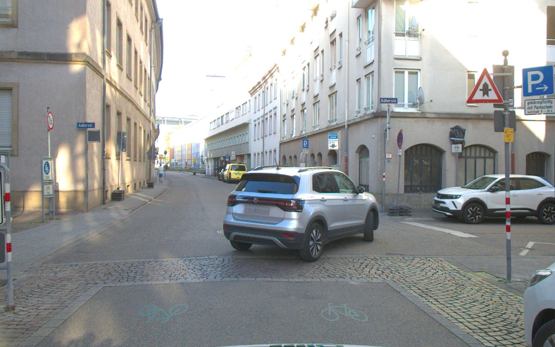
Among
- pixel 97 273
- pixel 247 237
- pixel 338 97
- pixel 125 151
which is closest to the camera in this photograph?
pixel 97 273

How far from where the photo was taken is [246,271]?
7.70m

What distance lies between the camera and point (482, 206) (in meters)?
15.2

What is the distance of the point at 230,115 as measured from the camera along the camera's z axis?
66.7 m

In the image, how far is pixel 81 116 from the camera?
1634 centimetres

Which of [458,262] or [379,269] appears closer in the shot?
[379,269]

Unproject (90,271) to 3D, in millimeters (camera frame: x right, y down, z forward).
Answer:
(-3038, 1529, 7405)

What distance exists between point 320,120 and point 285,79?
37.5 ft

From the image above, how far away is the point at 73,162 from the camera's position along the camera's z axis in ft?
53.7

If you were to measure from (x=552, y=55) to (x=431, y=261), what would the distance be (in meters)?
14.7

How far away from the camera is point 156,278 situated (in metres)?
6.86

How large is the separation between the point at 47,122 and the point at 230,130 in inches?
2031

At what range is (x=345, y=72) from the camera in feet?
72.4

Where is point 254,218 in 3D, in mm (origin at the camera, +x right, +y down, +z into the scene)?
(-480, 784, 8030)

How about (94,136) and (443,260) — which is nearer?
(443,260)

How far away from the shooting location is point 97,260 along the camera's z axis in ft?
27.1

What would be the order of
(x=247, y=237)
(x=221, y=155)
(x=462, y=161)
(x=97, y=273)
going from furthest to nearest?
(x=221, y=155) → (x=462, y=161) → (x=247, y=237) → (x=97, y=273)

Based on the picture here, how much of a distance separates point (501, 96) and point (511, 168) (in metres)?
13.1

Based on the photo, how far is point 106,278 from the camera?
22.8 feet

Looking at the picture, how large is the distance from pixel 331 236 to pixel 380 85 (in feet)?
35.0

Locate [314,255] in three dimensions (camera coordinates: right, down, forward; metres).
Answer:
(0.54, 1.36, 7.91)

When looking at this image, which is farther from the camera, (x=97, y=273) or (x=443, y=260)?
(x=443, y=260)

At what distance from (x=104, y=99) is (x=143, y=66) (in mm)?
13987
